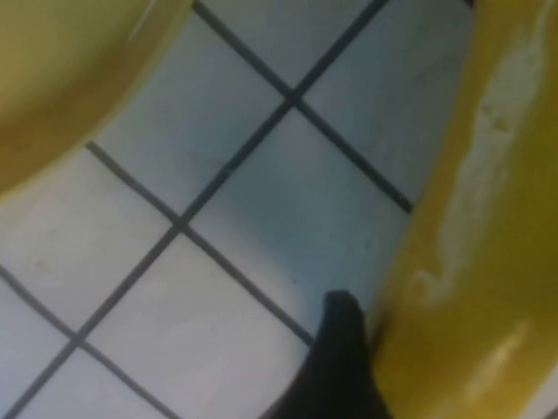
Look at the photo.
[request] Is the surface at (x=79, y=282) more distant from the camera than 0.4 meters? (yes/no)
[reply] no
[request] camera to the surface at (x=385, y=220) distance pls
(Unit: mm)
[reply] Maybe 163 millimeters.
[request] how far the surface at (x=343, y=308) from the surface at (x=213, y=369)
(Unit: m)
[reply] Approximately 0.079 meters.
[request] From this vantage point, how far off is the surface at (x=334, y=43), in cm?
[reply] Its depth is about 16.0 centimeters.
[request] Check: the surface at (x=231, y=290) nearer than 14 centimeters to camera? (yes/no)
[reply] no
